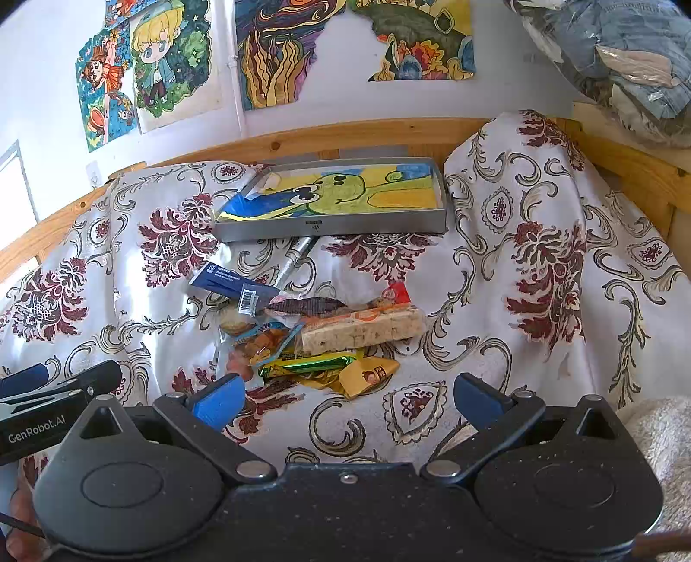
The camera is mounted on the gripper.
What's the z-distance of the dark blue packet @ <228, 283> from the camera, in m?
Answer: 0.395
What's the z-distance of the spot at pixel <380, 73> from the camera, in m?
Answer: 0.566
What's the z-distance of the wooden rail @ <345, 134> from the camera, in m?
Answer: 0.590
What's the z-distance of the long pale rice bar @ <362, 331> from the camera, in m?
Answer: 0.319
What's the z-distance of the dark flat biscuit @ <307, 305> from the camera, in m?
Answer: 0.360
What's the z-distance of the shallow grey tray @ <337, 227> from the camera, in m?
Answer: 0.439
